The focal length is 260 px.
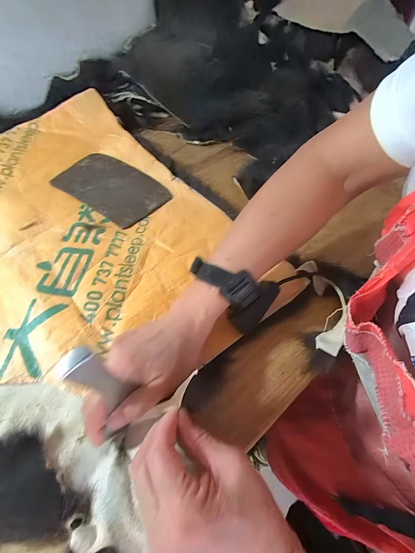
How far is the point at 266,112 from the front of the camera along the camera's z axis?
554mm

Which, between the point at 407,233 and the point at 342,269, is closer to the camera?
the point at 407,233

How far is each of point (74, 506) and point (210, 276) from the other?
0.764ft

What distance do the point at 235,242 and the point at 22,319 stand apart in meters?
0.271

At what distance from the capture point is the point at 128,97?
569mm

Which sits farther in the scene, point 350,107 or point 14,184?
point 350,107

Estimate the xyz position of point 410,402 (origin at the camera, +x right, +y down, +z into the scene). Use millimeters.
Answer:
(136, 85, 171)

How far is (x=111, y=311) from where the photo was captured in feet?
1.062

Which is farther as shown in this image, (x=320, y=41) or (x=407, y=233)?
(x=320, y=41)

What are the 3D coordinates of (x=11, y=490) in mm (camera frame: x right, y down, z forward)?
(-166, 183, 218)

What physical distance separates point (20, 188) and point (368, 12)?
82.3cm

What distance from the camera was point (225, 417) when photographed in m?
0.272

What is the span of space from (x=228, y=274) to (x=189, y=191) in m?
0.256

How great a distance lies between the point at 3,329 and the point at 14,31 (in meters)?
0.560

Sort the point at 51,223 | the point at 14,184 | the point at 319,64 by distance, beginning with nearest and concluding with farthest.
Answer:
the point at 51,223 → the point at 14,184 → the point at 319,64

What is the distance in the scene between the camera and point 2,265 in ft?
1.182

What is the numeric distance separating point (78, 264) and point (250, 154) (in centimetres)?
40.5

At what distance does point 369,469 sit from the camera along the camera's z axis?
32.9 centimetres

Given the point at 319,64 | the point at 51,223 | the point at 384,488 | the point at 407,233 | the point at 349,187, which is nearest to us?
the point at 407,233

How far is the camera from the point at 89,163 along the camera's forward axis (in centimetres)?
49.5

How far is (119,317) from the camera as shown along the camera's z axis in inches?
12.57

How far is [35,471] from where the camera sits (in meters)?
0.228

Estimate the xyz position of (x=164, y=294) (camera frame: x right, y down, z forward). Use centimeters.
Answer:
(-5.8, 2.3, 34.1)
